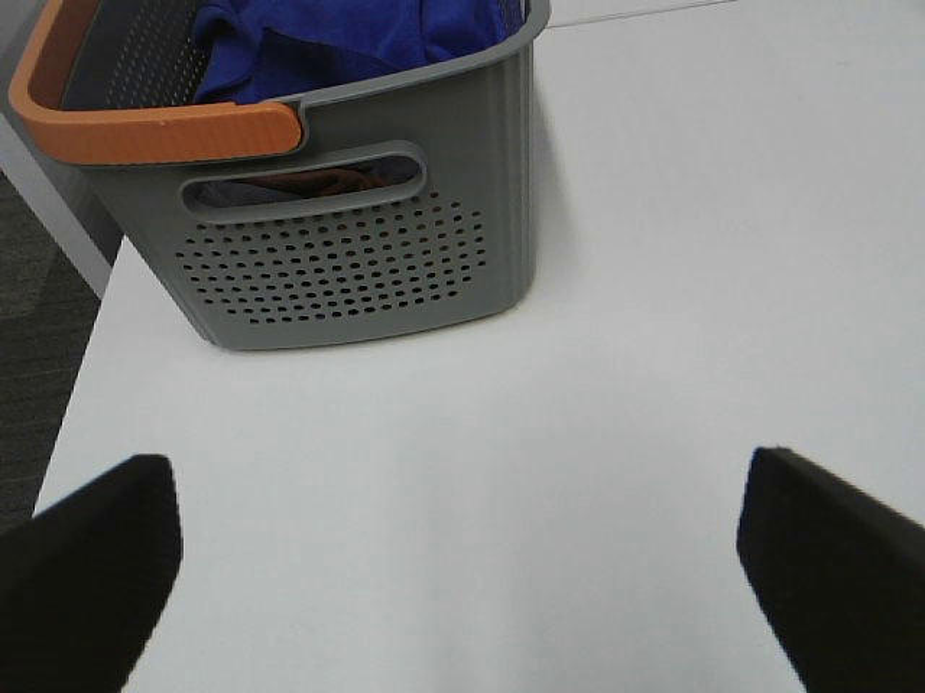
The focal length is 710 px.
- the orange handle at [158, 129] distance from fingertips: 25.5 cm
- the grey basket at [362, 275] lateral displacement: left 5.1 cm
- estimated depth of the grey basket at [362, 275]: 40.4 cm
